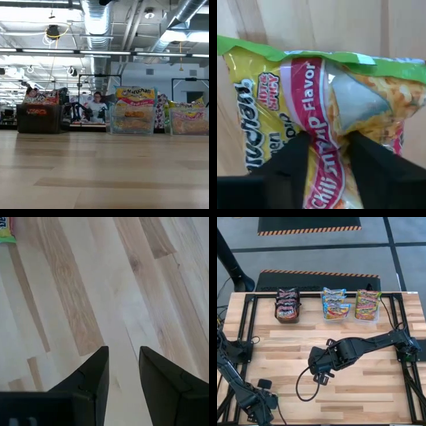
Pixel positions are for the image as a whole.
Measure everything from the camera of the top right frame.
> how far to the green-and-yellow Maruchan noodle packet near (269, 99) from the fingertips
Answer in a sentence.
Measured at the fingertips, my distance to the green-and-yellow Maruchan noodle packet near (269, 99) is 0.042m.
